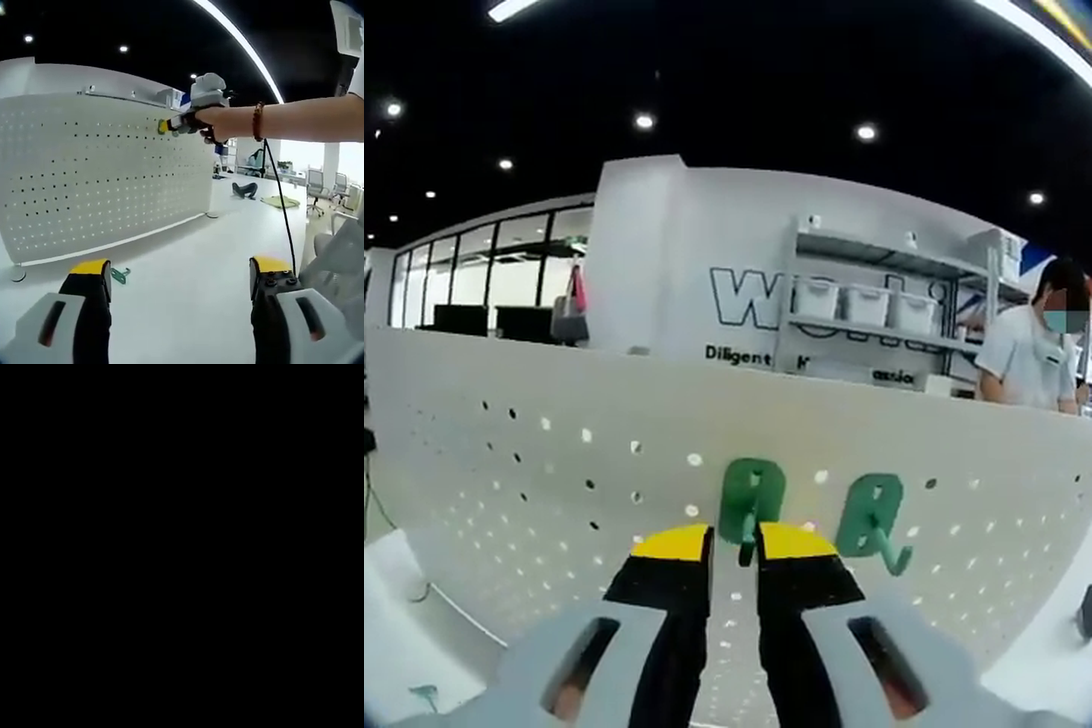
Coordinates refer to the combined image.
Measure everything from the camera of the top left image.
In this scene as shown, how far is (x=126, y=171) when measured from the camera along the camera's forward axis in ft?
1.241

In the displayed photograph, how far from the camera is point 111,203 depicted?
14.31 inches

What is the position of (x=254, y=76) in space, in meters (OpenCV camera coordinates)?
(1.713, -2.485, 2.887)

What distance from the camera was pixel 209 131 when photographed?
340mm

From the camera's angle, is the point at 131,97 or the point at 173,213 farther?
the point at 131,97

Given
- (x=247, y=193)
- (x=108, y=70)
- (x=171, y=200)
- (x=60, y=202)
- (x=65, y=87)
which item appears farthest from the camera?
(x=108, y=70)

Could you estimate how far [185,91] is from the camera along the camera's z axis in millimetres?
3769

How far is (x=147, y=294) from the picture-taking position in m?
0.238

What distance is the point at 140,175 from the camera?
0.411 metres

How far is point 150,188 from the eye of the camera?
17.38 inches

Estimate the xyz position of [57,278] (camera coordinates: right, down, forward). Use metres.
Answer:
(-0.257, 0.200, 0.212)

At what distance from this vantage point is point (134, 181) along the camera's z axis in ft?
1.309

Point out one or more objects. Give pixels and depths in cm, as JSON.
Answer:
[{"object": "upright white pegboard", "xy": [94, 178], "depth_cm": 32.2}, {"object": "white table", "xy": [189, 280], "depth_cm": 28.5}, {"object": "small green hook", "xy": [120, 274], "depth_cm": 25.8}]

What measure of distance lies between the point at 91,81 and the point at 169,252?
118.42 inches

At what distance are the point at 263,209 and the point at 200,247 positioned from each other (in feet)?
1.614

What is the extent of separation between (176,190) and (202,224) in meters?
0.162

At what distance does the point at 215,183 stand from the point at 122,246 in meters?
1.053

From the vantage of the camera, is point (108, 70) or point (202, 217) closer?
point (202, 217)
